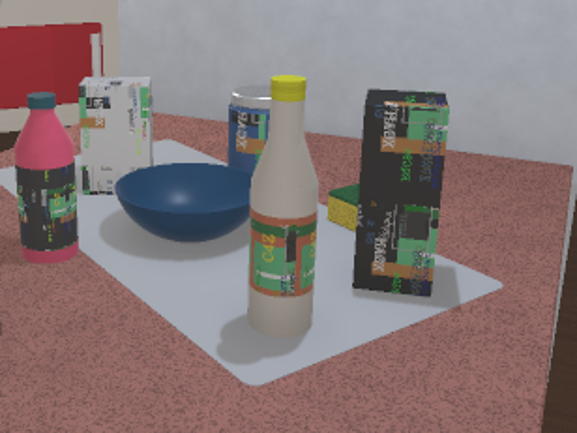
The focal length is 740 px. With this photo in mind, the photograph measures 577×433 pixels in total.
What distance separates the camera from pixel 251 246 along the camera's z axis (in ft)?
2.209

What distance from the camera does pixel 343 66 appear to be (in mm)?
1315

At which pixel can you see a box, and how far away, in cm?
[399,190], 74.2 cm

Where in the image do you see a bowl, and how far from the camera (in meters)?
[186,195], 0.959 meters

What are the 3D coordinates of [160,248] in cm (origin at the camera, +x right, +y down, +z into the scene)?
(-14.8, 3.7, 85.0)

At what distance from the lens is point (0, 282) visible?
2.462 ft

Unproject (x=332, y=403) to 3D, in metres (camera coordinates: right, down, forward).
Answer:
(0.032, 0.144, 0.603)

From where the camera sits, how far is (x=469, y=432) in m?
0.586

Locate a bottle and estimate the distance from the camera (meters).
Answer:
(45, 184), 0.762 meters

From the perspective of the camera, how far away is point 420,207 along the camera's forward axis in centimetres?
74.5

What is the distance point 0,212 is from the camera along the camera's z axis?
926mm

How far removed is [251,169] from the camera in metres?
0.951

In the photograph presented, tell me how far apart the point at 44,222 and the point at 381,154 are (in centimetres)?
36.1

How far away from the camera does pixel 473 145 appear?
4.220 feet
